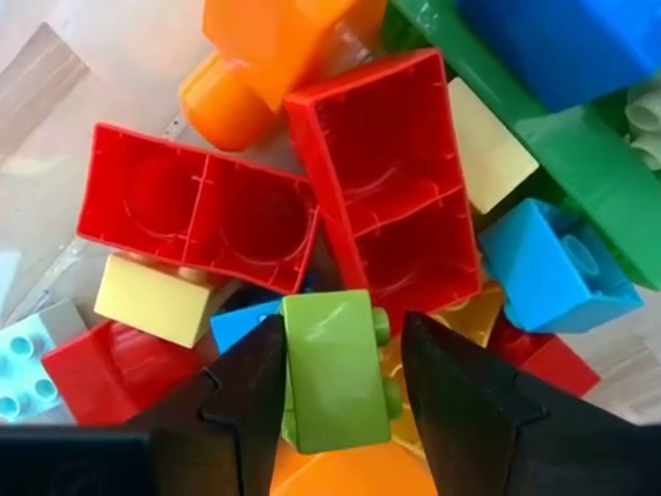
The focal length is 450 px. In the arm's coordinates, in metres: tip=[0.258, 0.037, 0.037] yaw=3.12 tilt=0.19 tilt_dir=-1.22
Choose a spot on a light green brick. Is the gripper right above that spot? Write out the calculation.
Light green brick: pixel (338, 364)
Going straight down, the gripper lands at: (348, 330)
Offset right in the picture: about -0.003 m
Offset up in the picture: about -0.002 m
Picture right, in the arm's axes = (cos(yaw), sin(yaw)) = (cos(3.12), sin(3.12)) = (-1.000, 0.022)
Picture up, in the arm's axes = (-sin(yaw), cos(yaw)) = (-0.022, -1.000)
Move = offset right * picture right + offset up * picture up = -0.003 * (-1.000, 0.022) + (-0.002) * (-0.022, -1.000) = (0.003, 0.002) m
Goal = tip + move = (0.258, 0.037) + (0.003, 0.002) = (0.261, 0.039) m
Length of the move = sqrt(0.003^2 + 0.002^2) = 0.004 m
Lined up (within 0.02 m)? 0.004 < 0.02, so yes
